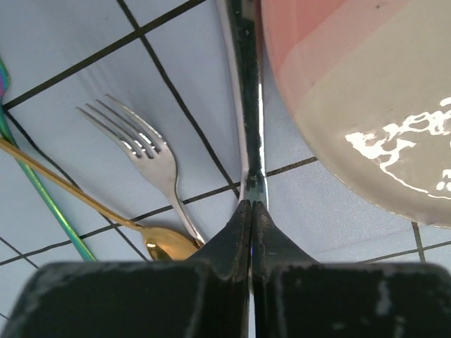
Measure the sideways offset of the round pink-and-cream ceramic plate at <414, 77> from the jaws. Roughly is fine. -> It's 6 centimeters to the right.
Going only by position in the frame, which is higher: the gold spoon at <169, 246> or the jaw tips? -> In the frame, the jaw tips appear higher than the gold spoon at <169, 246>.
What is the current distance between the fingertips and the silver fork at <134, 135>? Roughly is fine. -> 7 centimeters.
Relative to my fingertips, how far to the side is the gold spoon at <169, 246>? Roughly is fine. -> About 5 centimeters to the left.
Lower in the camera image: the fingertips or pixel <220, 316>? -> In the camera image, pixel <220, 316> appears lower than the fingertips.
